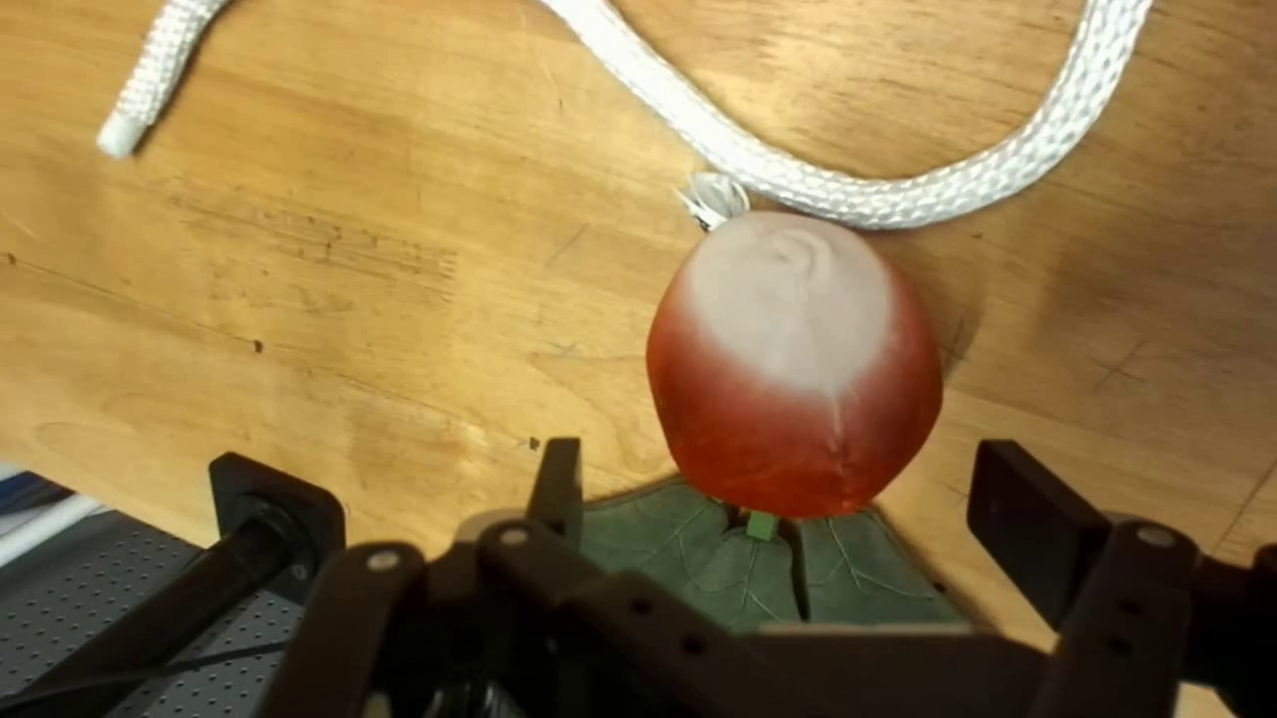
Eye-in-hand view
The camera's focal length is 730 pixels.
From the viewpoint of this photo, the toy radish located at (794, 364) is 6.9 inches away.
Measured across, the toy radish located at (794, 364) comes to 3.0 inches.
